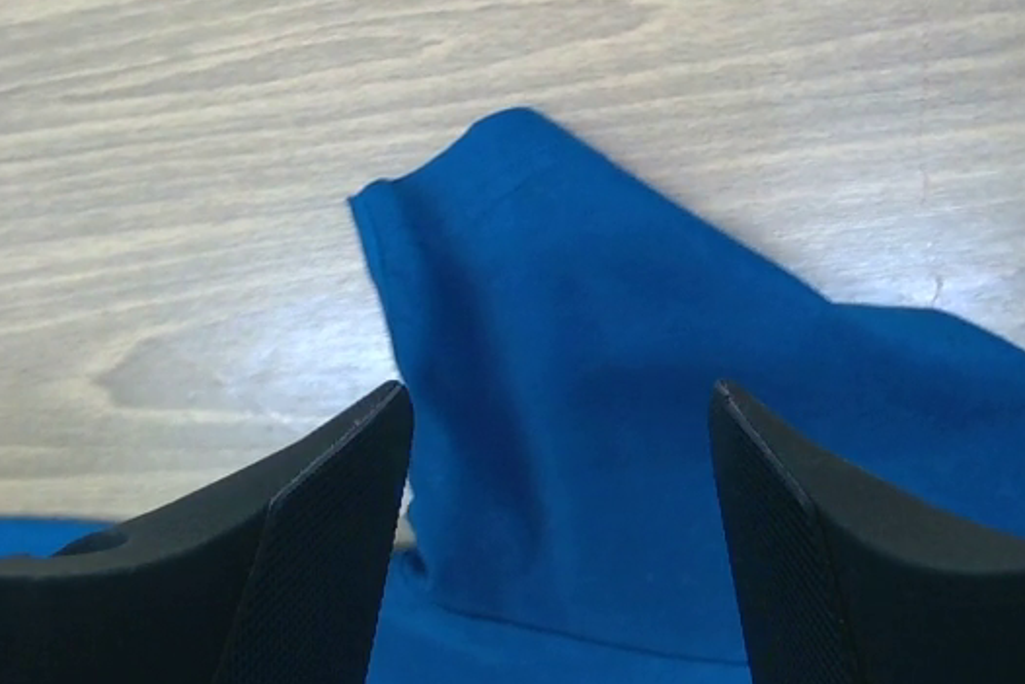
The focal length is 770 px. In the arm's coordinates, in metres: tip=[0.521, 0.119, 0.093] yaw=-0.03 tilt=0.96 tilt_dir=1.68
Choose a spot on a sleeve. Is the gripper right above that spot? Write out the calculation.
Sleeve: at (542, 275)
Where the gripper would land: (611, 385)
Offset right in the image ≈ -0.019 m
Offset up in the image ≈ 0.031 m
Image right, in the arm's axes = (cos(yaw), sin(yaw)) = (cos(-0.03), sin(-0.03)) = (1.000, -0.030)
Image up, in the arm's axes = (-sin(yaw), cos(yaw)) = (0.030, 1.000)
Move = offset right × image right + offset up × image up = -0.019 × (1.000, -0.030) + 0.031 × (0.030, 1.000) = (-0.018, 0.032) m
Target = tip + move = (0.521, 0.119) + (-0.018, 0.032) = (0.503, 0.151) m
Length of the move = √((-0.018)² + 0.032²) = 0.037 m
Lined up (within 0.02 m)? 0.037 ≥ 0.02, so no
